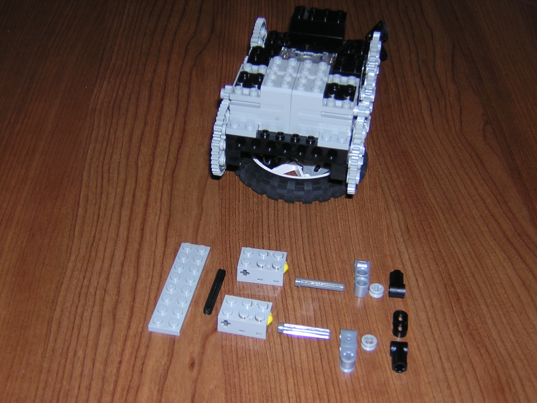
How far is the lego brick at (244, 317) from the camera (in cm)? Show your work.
Opposite edges: (219, 312), (268, 321)
True size ≈ 2.5 cm
Apparent size = √((268 − 219)² + (321 − 312)²) = 50 px
Focal length ≈ 900 px
Depth = focal length × true size / apparent size = 900 × 2.5 / 50 = 45.0 cm
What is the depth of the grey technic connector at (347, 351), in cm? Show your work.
Opposite edges: (348, 329), (347, 373)
True size ≈ 2.1 cm
Apparent size = √((348 − 347)² + (373 − 329)²) = 44 px
Depth = focal length × true size / apparent size = 900 × 2.1 / 44 = 43.0 cm
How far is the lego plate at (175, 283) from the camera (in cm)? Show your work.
Opposite edges: (195, 244), (162, 333)
True size ≈ 4.9 cm
Apparent size = √((195 − 162)² + (333 − 244)²) = 95 px
Depth = focal length × true size / apparent size = 900 × 4.9 / 95 = 46.4 cm
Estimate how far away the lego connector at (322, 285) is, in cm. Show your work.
Opposite edges: (295, 281), (344, 288)
True size ≈ 2.6 cm
Apparent size = √((344 − 295)² + (288 − 281)²) = 49 px
Depth = focal length × true size / apparent size = 900 × 2.6 / 49 = 47.8 cm
